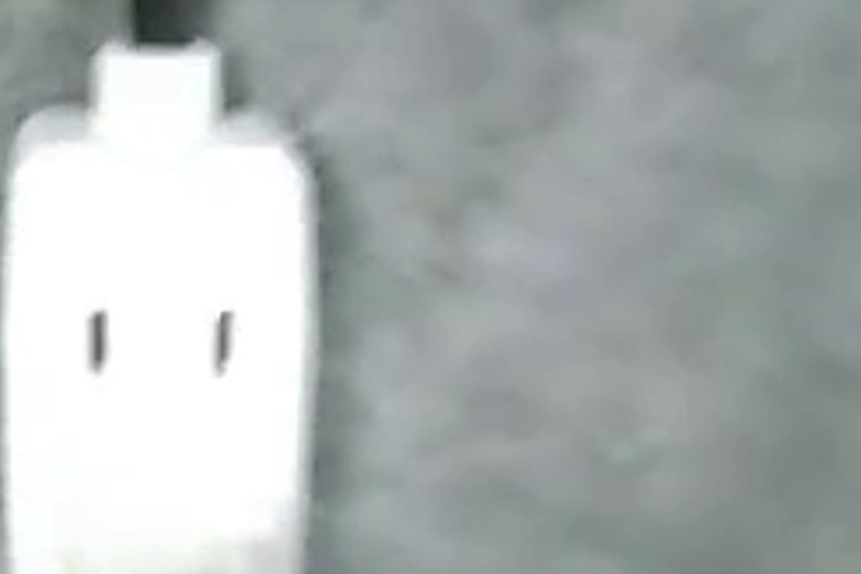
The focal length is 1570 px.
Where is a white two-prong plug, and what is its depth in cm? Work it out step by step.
Position in the image: (162, 211)
Edge pixels: (5, 416), (309, 416)
Apparent size = 309 - 5 = 304 px
Real size ~ 3.1 cm
Distance = focal length * real size / apparent size = 1570 * 3.1 / 304 = 16.0 cm
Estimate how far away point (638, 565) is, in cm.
18.9
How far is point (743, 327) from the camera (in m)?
0.177
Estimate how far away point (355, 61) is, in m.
0.161
